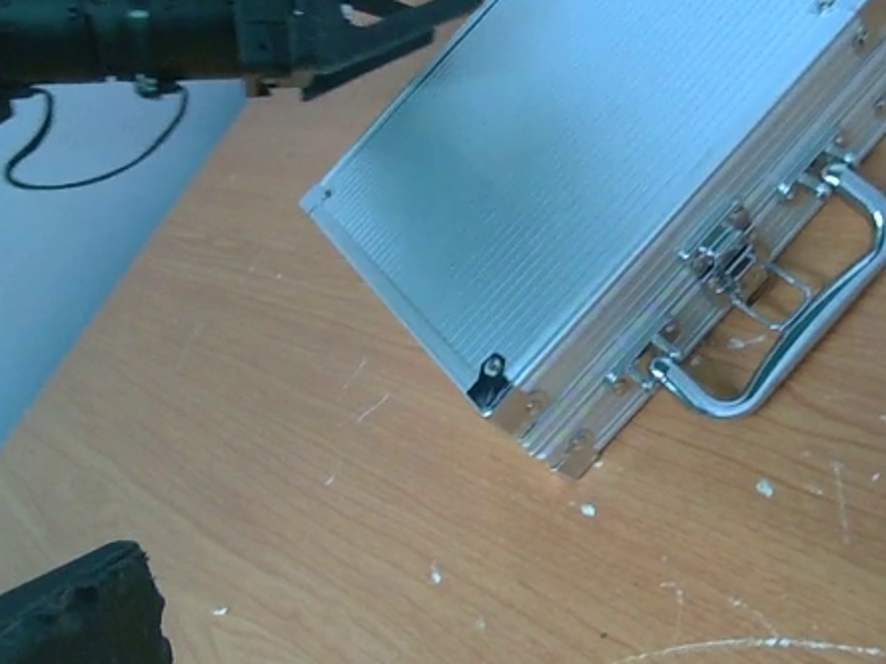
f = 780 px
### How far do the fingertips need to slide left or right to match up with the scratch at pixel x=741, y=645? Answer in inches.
right by 2.5

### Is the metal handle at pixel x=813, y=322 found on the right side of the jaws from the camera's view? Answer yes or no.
Yes.

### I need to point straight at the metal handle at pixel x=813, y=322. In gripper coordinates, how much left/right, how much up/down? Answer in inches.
right by 3.8, down by 2.1

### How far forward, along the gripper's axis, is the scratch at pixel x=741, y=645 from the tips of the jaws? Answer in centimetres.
10.0

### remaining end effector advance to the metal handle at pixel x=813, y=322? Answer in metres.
0.176

